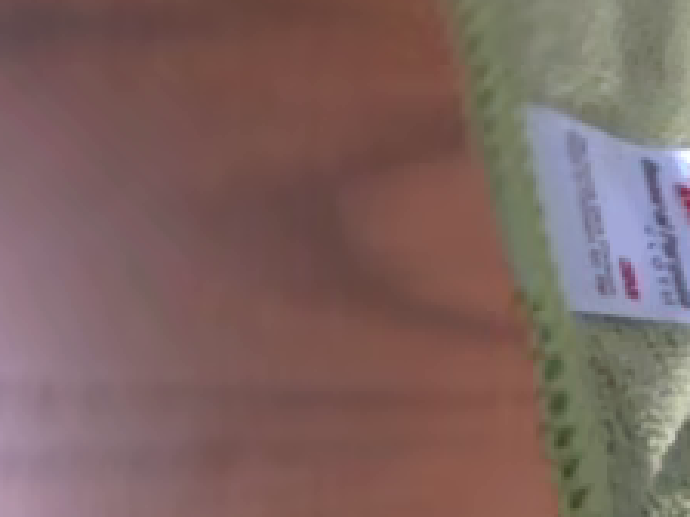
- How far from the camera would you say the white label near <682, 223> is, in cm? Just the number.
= 16.3
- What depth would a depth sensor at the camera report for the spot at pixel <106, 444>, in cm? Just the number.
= 20.4
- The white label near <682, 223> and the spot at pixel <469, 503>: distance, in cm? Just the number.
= 11.2
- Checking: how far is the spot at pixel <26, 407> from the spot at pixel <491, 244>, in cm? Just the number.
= 9.4
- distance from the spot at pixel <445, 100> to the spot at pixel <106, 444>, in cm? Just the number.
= 9.2
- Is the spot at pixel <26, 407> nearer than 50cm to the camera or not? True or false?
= True
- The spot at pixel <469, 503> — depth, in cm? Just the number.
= 24.9
